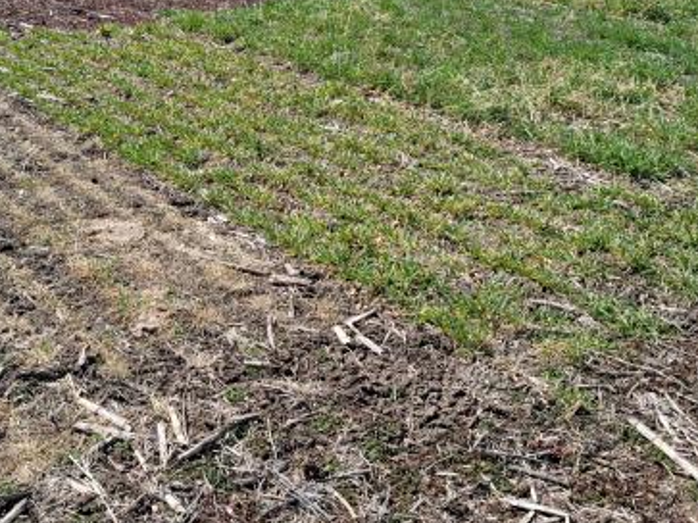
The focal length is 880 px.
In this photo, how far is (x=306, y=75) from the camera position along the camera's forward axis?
10.8m

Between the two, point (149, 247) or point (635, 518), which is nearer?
point (635, 518)

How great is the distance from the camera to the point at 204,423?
482cm

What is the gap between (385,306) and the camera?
6042mm

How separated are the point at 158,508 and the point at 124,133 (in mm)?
5058

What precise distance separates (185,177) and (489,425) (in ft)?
12.4

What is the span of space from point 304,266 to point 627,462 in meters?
2.60

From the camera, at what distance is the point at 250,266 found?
21.1ft

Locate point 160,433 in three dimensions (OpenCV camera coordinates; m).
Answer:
(-1.01, 0.91, 4.70)

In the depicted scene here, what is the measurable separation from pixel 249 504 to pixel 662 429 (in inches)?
91.5

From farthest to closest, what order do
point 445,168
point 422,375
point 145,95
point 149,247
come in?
point 145,95 > point 445,168 > point 149,247 > point 422,375

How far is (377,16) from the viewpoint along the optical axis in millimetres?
13569

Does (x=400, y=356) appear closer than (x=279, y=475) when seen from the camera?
No

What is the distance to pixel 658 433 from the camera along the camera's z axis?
16.6 feet

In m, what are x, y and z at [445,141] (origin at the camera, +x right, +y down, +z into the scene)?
(0.96, -1.22, 8.89)

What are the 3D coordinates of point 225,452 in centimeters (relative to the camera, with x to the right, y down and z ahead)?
(-65, 99, 464)

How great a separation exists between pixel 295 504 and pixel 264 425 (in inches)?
23.6

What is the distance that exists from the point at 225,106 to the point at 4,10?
19.5ft

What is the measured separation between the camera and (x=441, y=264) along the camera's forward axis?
259 inches

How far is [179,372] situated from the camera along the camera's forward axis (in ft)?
17.1

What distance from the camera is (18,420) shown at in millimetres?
4704

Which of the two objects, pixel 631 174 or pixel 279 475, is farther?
pixel 631 174

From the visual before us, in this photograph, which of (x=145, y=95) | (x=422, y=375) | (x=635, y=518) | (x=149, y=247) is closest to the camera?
(x=635, y=518)
